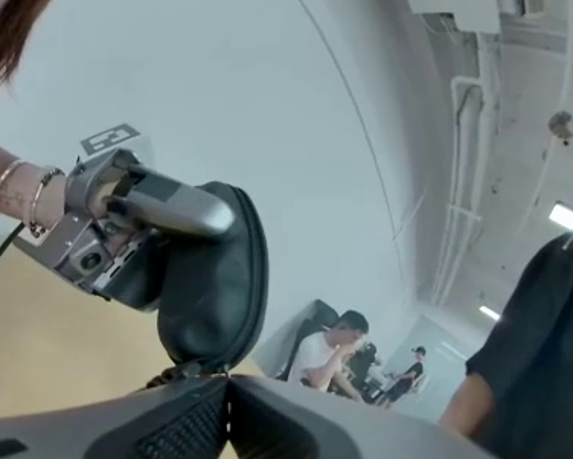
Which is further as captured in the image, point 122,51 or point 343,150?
point 343,150

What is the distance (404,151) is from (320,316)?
150.7 cm

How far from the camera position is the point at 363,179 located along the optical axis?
61.95 inches

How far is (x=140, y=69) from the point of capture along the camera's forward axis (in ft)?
1.838

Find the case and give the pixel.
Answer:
[217,266]

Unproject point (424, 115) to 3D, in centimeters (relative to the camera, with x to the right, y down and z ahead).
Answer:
(126.4, -101.7, 190.3)

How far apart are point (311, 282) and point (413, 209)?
1.521 meters

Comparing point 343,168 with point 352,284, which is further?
point 352,284

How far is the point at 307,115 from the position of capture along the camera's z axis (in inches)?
42.29

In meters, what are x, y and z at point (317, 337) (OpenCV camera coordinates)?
(0.243, 0.757, 1.548)

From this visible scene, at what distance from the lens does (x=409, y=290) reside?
3652 millimetres

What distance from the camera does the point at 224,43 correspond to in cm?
70.6

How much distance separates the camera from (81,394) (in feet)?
0.914

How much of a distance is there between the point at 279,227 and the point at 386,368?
15.128 feet

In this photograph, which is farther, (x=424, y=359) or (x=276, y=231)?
(x=424, y=359)

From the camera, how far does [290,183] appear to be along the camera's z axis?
116.0cm

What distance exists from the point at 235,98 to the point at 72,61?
0.577m

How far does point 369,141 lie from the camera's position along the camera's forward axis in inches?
57.91
